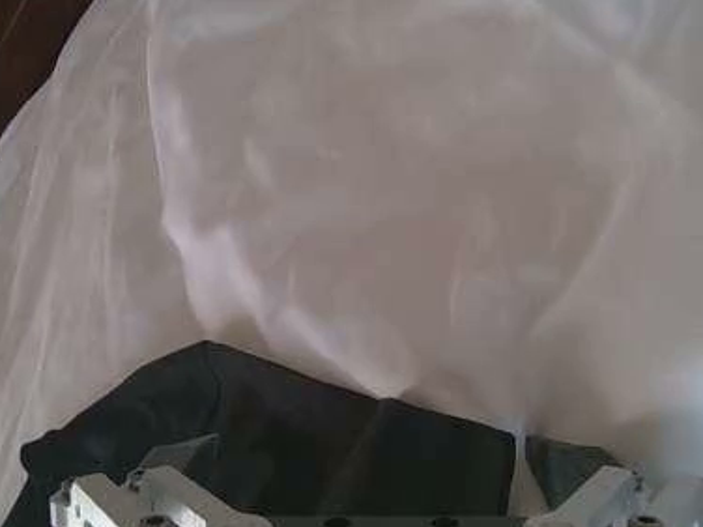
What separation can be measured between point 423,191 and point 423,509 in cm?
12.7

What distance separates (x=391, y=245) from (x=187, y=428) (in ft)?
0.480

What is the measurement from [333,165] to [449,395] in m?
0.154

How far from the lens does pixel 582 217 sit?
8.65 inches

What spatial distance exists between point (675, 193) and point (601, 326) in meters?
0.040

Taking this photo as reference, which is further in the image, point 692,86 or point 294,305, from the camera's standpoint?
point 294,305

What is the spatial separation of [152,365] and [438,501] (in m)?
0.233

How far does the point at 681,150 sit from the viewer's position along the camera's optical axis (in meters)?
0.198

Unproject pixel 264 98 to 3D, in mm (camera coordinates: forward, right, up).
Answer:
(438, -52, 98)

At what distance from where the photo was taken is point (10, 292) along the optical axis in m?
0.782

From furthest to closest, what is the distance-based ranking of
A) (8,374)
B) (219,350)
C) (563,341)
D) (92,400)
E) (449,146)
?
(8,374), (92,400), (219,350), (449,146), (563,341)

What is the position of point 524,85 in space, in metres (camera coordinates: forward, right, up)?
(0.271, 0.063, 0.065)

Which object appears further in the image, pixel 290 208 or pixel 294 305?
pixel 290 208

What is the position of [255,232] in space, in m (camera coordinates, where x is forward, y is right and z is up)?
(0.374, -0.049, 0.016)

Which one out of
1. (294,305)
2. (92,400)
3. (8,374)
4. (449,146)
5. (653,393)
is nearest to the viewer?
(653,393)

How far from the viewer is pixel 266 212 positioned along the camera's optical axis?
0.375 m

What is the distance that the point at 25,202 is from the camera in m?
0.925

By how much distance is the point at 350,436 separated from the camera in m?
0.258

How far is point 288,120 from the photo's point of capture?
40.3cm

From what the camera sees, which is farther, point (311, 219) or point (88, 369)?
point (88, 369)

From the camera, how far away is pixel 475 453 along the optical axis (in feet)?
0.687

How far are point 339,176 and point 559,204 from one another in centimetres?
13.3

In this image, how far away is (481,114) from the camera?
0.284 m
